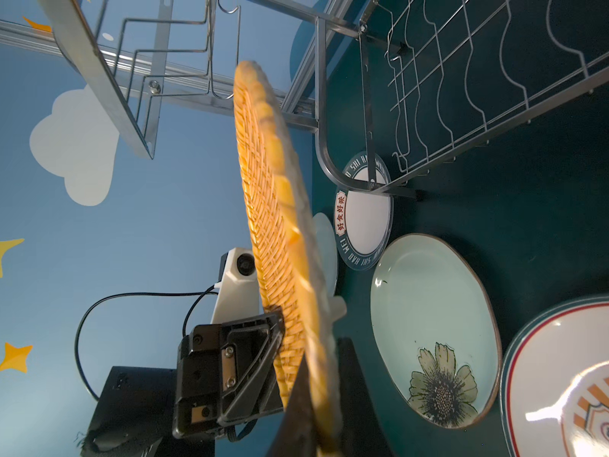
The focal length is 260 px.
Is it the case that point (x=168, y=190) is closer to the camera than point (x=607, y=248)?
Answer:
No.
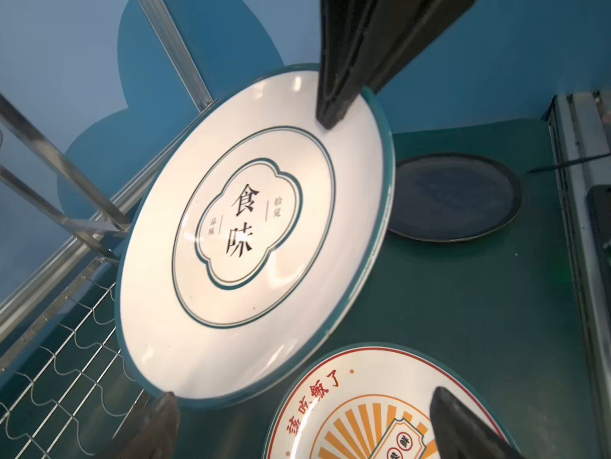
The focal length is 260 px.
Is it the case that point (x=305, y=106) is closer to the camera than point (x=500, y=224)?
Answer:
Yes.
